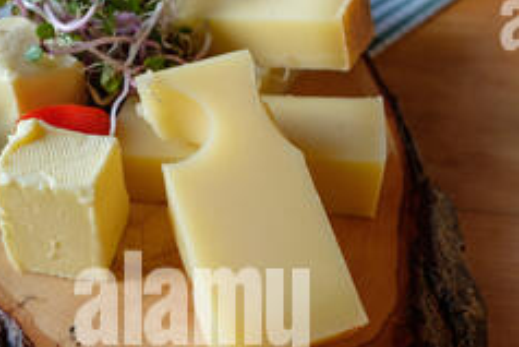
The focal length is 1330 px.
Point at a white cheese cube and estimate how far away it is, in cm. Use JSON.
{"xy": [59, 199], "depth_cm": 32.0}
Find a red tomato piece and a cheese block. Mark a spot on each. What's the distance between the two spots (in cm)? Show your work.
Red tomato piece: pixel (73, 118), depth ~ 34.6 cm
Cheese block: pixel (247, 214), depth ~ 31.5 cm
Difference in the image plane ~ 5.2 cm
Depth difference = 34.6 - 31.5 = 3.1 cm
Straight-line distance = sqrt(difference in the image plane**2 + depth difference**2) = sqrt(5.2**2 + 3.1**2) = 6.1 cm
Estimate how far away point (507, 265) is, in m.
0.376
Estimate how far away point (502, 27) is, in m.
0.478
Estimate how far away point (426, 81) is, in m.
0.451
